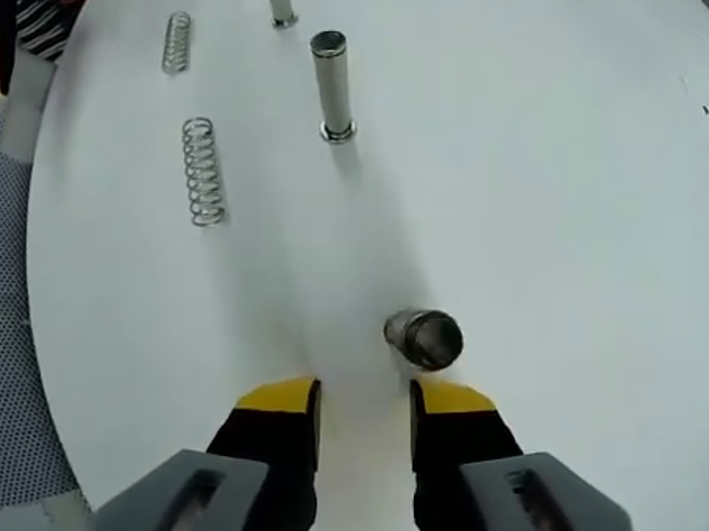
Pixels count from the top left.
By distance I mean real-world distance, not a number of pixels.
point (x=523, y=194) to point (x=616, y=139) dist:
3.6 in
Euclidean point (x=89, y=219)–point (x=375, y=86):
6.8 in
est. distance point (x=275, y=245) to point (x=580, y=128):
7.0 in
lens-to-point (x=89, y=219) distance:
5.5 in
camera depth of point (x=580, y=128):
5.8 in
point (x=616, y=139) distance from viewpoint:
5.7 in
point (x=572, y=358) camera range:
5.0 in
point (x=523, y=194) distance from lens:
5.5 in
